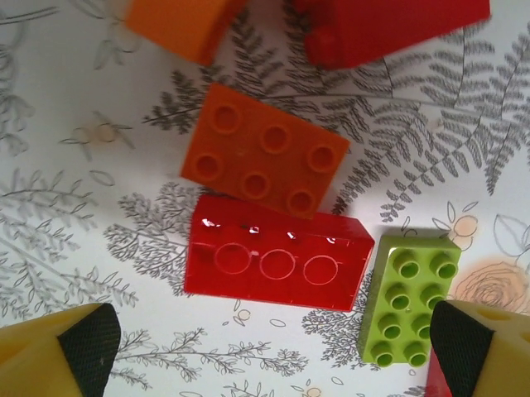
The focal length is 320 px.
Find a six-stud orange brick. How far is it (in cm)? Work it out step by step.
Position in the image: (265, 149)
Edges: (195, 127), (328, 184)
Apparent size = sqrt((328 - 195)^2 + (184 - 127)^2) = 145 px
Actual size ≈ 4.7 cm
Distance = focal length * actual size / apparent size = 320 * 4.7 / 145 = 10.4 cm
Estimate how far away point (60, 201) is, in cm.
12.5
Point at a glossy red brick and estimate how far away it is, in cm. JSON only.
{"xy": [277, 265], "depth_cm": 11.6}
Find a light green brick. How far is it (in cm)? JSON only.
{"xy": [411, 298], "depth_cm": 13.9}
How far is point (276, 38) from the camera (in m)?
0.109
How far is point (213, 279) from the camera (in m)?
0.115
